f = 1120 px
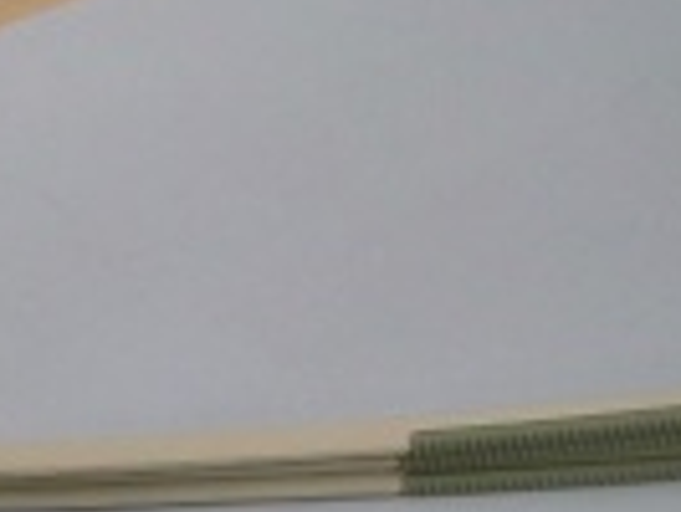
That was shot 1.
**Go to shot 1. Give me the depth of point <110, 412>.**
12.5 inches

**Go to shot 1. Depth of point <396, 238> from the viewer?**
15.4 inches

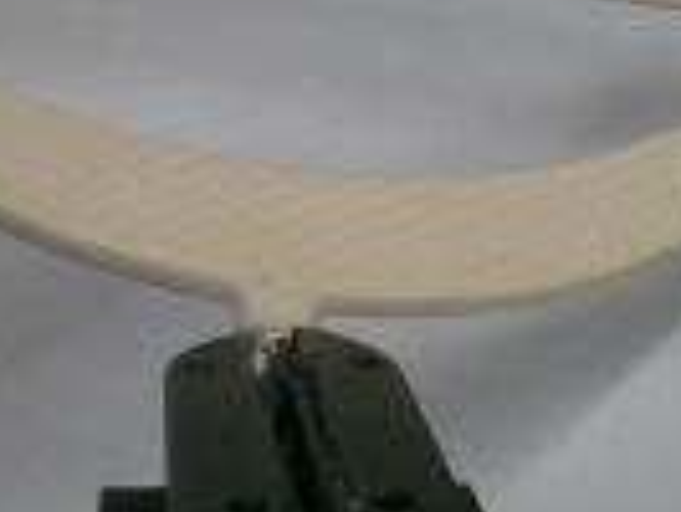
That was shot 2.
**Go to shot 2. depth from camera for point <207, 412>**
3.4 inches

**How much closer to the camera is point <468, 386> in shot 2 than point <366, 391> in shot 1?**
6.8 inches

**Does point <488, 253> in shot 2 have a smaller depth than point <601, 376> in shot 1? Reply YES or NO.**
YES

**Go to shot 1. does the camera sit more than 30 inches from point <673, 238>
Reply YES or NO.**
NO

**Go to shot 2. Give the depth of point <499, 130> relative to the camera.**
7.1 inches

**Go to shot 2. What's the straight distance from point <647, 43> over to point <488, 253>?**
3.9 inches

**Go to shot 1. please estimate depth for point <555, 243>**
15.5 inches

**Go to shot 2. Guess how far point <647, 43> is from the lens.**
7.6 inches

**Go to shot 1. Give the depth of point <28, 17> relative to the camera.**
21.6 inches

